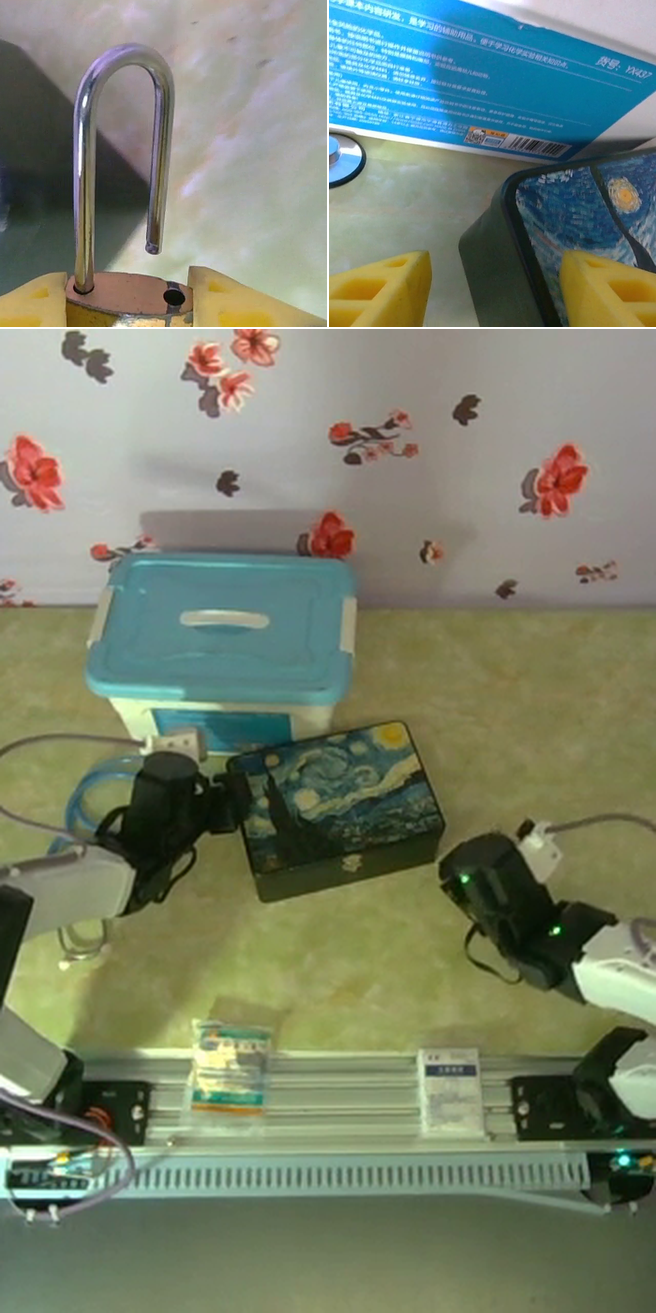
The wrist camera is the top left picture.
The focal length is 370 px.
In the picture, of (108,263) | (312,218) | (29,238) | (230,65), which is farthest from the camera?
(108,263)

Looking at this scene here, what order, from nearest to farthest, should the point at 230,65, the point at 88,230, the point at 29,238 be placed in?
the point at 88,230 < the point at 29,238 < the point at 230,65

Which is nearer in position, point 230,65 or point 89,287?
point 89,287

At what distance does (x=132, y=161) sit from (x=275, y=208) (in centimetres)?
7.5

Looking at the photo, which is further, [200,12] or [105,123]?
[105,123]

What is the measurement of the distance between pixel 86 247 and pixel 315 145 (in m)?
0.100

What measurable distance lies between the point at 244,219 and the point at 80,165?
0.321 ft

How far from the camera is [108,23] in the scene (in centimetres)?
20.7

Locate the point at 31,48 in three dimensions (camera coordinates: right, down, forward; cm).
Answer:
(-9.3, -8.2, 24.6)

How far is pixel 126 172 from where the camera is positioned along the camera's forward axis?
0.187 meters

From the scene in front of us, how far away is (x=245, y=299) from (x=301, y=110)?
0.092 m

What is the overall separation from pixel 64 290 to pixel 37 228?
0.046 metres

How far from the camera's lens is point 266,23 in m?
0.157

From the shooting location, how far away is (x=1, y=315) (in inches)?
2.72

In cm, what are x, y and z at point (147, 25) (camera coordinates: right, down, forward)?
(-0.9, -7.3, 19.1)

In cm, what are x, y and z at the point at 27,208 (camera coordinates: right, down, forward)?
(-4.5, 1.5, 11.8)

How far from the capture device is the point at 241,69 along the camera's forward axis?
0.531 feet

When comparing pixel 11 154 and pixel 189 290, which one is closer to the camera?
pixel 189 290

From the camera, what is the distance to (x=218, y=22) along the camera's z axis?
0.553 feet

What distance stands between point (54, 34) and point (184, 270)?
17.0cm

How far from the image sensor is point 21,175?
0.395 feet

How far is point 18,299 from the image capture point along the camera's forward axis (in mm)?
75

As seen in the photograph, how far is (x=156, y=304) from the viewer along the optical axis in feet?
0.261
